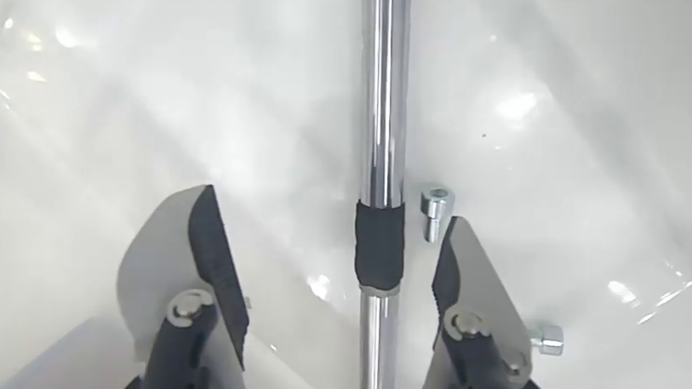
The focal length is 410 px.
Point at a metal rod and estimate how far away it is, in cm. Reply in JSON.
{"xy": [386, 53], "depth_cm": 12.7}
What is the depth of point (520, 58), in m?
0.129
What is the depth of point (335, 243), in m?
0.166
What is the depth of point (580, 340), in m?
0.169
